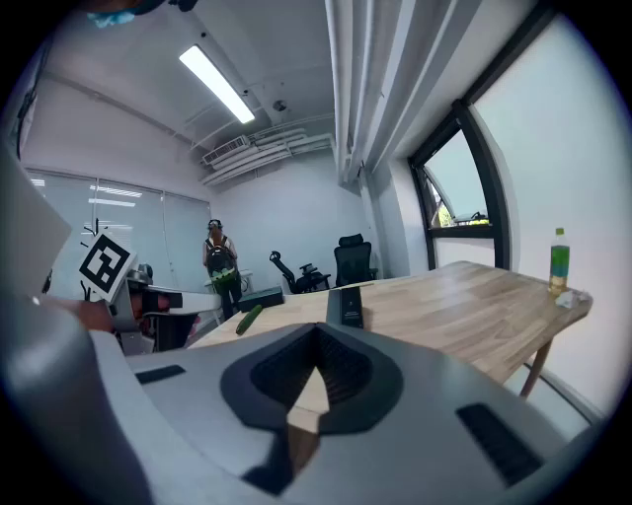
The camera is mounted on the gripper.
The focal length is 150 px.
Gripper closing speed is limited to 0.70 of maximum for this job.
Could you check which is nearer to the camera, the surface at (385, 328) or the surface at (376, 230)?
the surface at (385, 328)

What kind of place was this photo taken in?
It looks like an office or lab room with pale walls and exposed pipes on the ceiling.

How far away does the surface at (299, 234) sit from the point where this was shot?
2.66 meters

The surface at (384, 128) or the point at pixel (346, 306), which one's closer?
the point at pixel (346, 306)

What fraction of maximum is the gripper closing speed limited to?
0.70 of maximum

Check if the surface at (320, 113) is closer to camera than the surface at (201, 248). True or false?
true

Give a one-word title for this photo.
Workspace

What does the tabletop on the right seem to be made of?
It seems to be made of light-coloured wood.

